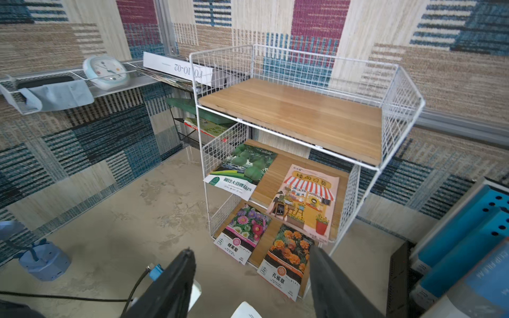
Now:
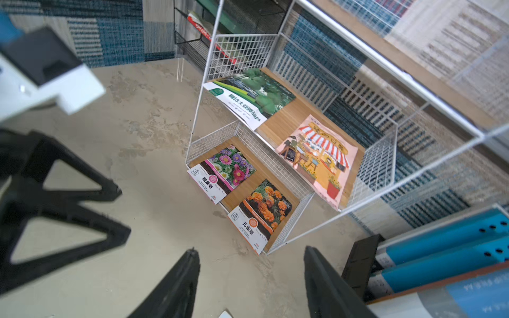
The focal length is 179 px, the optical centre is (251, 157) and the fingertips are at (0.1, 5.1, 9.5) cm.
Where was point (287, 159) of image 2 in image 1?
[277, 215]
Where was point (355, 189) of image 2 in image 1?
[343, 217]
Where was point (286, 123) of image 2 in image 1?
[273, 181]
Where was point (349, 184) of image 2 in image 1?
[337, 214]
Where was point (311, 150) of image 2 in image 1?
[297, 198]
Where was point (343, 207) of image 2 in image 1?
[334, 238]
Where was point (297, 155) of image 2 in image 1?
[285, 208]
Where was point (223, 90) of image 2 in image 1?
[219, 177]
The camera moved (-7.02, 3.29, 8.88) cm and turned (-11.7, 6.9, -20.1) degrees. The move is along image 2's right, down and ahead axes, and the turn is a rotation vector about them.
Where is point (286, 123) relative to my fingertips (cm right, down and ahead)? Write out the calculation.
Match in image 1: (273, 181)
Lens distortion: small
With the camera's turn undone = (273, 181) rotated by (11.7, -6.9, 20.1) degrees = (248, 147)
Parallax in x = 248 - 286 = -38 px
Pixels from centre = 248 - 251 = -3 px
Depth = (focal length × move right - pixels from centre × move ahead) / parallax = (179 × (-7.02) - (-3) × 8.88) / (-38) = (-1256.58 - (-26.64)) / (-38) = -1229.94 / (-38) = 32.4 cm
Right of the camera ≈ 6.3 cm
Down from the camera ≈ -5.8 cm
From the fingertips = (right, down, depth) - fingertips = (6.3, -5.8, 32.4) - (0.1, 5.1, 9.5) = (6.2, -10.9, 22.9) cm
If I closed now, would that point be between the fingertips? no
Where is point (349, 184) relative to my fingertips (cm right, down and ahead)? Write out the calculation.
Match in image 1: (337, 214)
Lens distortion: small
With the camera's turn undone = (337, 214) rotated by (11.7, -6.9, 20.1) degrees = (292, 195)
Parallax in x = 292 - 349 = -57 px
Pixels from centre = 292 - 251 = 41 px
Depth = (focal length × move right - pixels from centre × move ahead) / parallax = (179 × (-7.02) - 41 × 8.88) / (-57) = (-1256.58 - 364.08) / (-57) = -1620.66 / (-57) = 28.4 cm
Right of the camera ≈ 15.6 cm
Down from the camera ≈ 4.0 cm
From the fingertips = (right, down, depth) - fingertips = (15.6, 4.0, 28.4) - (0.1, 5.1, 9.5) = (15.5, -1.1, 18.9) cm
If I closed now, would that point be between the fingertips? no
